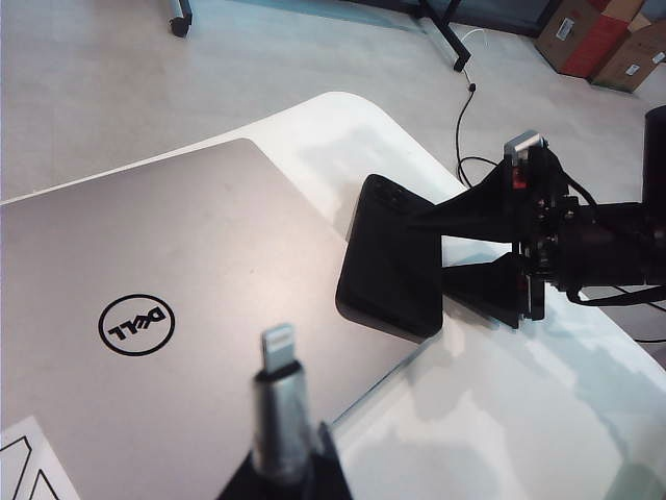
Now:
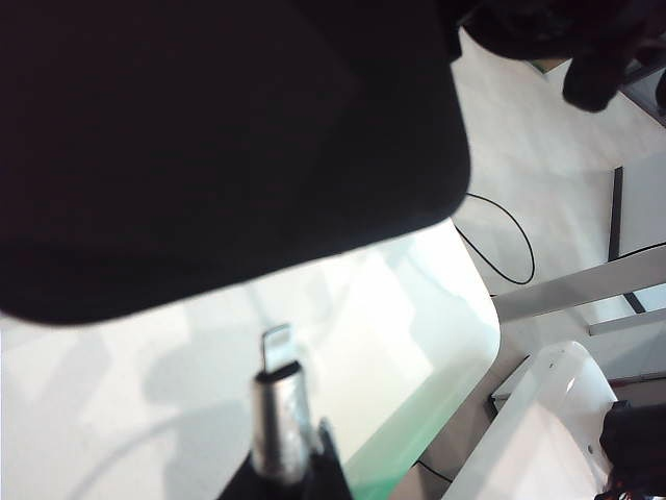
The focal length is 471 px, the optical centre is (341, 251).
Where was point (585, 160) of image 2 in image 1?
out of view
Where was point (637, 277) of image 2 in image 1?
out of view
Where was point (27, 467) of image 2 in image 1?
out of view
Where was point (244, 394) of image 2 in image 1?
out of view
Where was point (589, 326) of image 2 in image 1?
out of view
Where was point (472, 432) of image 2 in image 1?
out of view
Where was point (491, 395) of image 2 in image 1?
out of view
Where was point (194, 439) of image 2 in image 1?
out of view
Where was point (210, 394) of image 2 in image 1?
out of view
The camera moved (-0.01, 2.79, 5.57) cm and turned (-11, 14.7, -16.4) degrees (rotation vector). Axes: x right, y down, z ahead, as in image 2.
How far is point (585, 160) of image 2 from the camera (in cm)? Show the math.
In image 1: out of view, so can't triangulate
Estimated depth ≈ 293.2 cm
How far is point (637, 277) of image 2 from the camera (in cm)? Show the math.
In image 1: out of view, so can't triangulate
Estimated depth ≈ 88.8 cm
